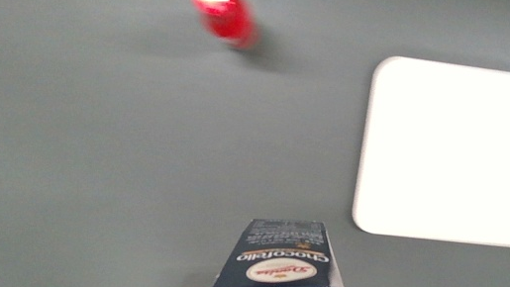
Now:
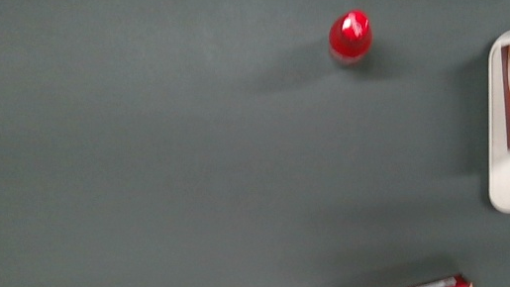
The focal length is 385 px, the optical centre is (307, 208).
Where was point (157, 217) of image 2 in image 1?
out of view
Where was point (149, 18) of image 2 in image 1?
out of view
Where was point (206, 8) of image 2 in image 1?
out of view
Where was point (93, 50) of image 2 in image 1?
out of view
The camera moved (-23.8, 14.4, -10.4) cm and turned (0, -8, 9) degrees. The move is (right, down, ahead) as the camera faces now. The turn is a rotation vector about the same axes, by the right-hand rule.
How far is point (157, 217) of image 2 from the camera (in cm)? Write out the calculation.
In image 1: out of view, so can't triangulate
Estimated depth ≈ 56.2 cm
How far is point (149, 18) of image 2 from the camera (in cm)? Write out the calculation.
In image 1: out of view, so can't triangulate
Estimated depth ≈ 48.9 cm
